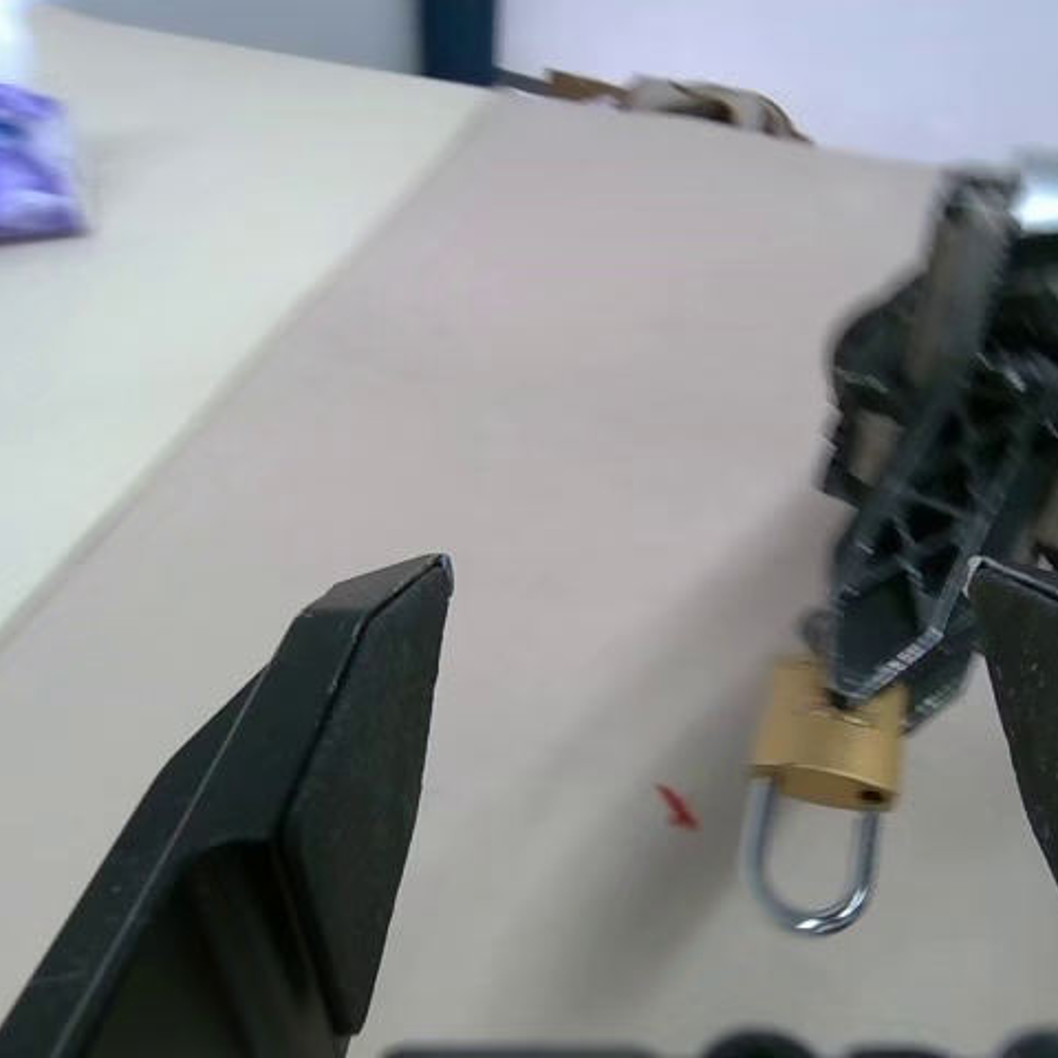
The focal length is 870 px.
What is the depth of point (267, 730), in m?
0.066
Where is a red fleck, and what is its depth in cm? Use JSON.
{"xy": [679, 814], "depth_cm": 24.6}
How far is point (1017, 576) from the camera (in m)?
0.096
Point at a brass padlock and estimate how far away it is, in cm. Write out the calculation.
Pixel: (836, 759)
Edges: (764, 718), (900, 753)
Size in the image = √((900 − 764)² + (753 − 718)²) = 140 px
Actual size ≈ 2.2 cm
Depth = focal length × actual size ÷ size in the image = 870 × 2.2 ÷ 140 = 13.7 cm
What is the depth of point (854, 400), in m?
0.187
